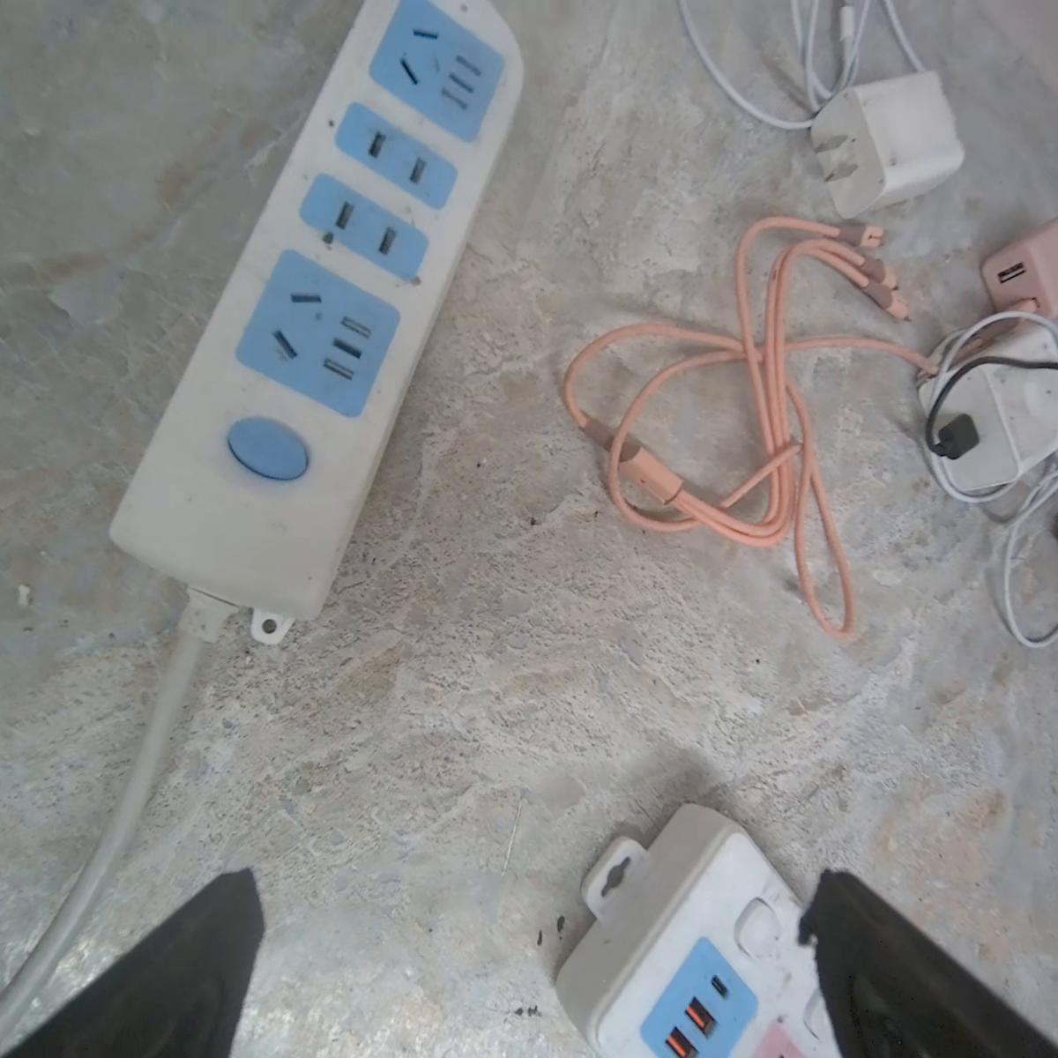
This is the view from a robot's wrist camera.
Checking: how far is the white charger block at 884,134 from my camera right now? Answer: Roughly 10.2 inches.
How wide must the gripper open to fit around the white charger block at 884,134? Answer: Roughly 2.6 inches.
